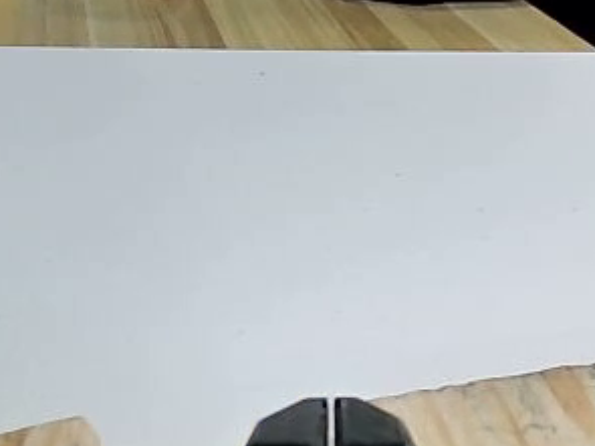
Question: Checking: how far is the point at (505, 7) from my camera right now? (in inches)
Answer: 24.8 in

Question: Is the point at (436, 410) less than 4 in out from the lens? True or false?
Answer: false

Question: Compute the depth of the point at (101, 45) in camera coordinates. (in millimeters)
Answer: 445 mm

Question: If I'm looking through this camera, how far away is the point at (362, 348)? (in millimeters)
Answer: 216 mm

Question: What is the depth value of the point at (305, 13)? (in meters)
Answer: 0.549 m

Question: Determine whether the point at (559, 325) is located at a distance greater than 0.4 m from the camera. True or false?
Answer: false

